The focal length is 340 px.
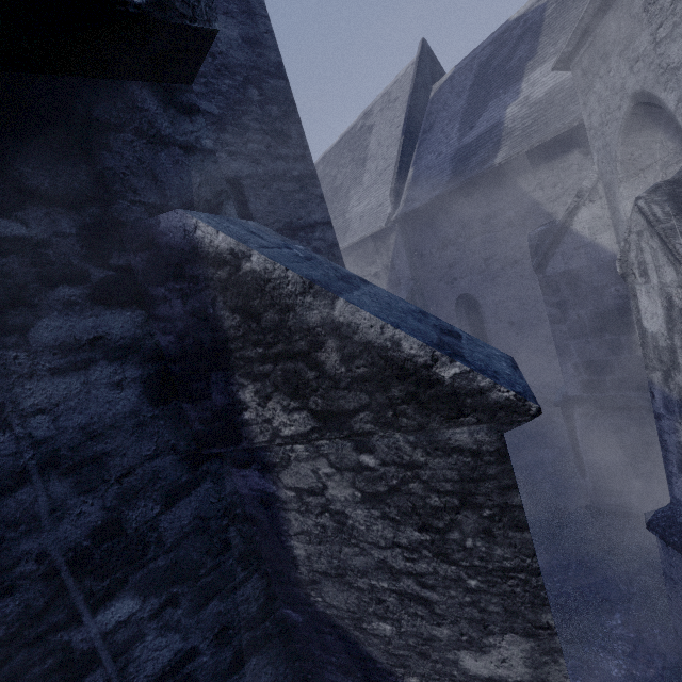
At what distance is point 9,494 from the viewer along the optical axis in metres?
1.52

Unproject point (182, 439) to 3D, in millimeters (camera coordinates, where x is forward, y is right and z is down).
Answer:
(1922, -892, 556)

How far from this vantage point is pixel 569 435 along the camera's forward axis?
245 inches

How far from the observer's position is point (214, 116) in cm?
451

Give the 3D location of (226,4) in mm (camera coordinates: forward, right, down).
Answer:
(4676, -1571, -4610)

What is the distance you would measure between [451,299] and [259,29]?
8653 mm

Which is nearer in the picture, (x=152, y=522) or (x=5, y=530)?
(x=5, y=530)

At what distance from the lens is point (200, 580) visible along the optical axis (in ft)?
6.33

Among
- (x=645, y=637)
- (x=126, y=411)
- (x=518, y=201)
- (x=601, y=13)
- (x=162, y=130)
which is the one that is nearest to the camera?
(x=126, y=411)

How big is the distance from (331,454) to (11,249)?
1.79m

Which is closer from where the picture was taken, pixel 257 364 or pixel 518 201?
pixel 257 364

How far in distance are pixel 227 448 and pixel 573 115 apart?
917 cm

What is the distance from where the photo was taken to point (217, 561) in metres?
1.98

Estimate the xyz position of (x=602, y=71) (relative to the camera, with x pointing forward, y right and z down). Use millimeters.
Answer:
(4207, 3228, -3320)

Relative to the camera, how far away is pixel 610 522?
5.83 meters

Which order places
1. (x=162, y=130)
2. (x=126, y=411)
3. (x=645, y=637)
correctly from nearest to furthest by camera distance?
1. (x=126, y=411)
2. (x=162, y=130)
3. (x=645, y=637)

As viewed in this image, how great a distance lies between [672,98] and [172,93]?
4.52 meters

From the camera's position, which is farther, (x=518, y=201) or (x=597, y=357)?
(x=518, y=201)

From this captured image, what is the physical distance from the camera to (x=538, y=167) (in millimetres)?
8156

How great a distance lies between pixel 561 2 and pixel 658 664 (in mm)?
13802

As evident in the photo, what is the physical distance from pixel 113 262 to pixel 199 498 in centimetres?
138

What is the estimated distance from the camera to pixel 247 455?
1.96 m

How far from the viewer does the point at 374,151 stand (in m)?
14.2
